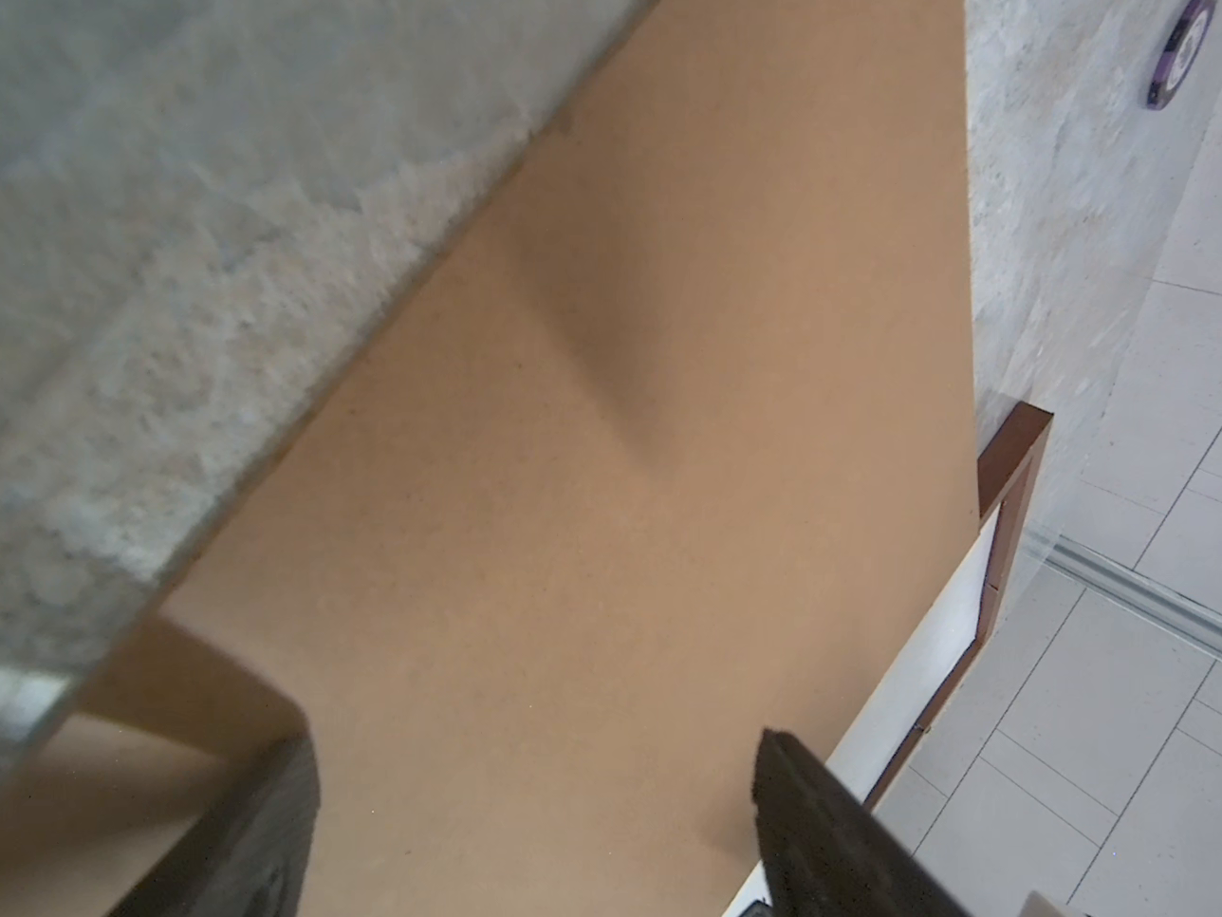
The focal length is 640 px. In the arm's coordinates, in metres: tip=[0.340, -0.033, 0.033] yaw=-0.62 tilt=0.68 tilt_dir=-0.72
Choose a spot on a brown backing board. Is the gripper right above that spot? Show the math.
Brown backing board: pixel (608, 530)
Going straight down, the gripper lands at: (459, 663)
Offset right in the image ≈ 0.034 m
Offset up in the image ≈ 0.009 m
Image right, in the arm's axes = (cos(yaw), sin(yaw)) = (cos(-0.62), sin(-0.62)) = (0.814, -0.581)
Image up, in the arm's axes = (-sin(yaw), cos(yaw)) = (0.581, 0.814)
Move = offset right * image right + offset up * image up = 0.034 * (0.814, -0.581) + 0.009 * (0.581, 0.814) = (0.033, -0.012) m
Target = tip + move = (0.340, -0.033) + (0.033, -0.012) = (0.373, -0.045) m
Length of the move = sqrt(0.033^2 + (-0.012)^2) = 0.035 m
Lined up (within 0.02 m)? 0.035 >= 0.02, so no
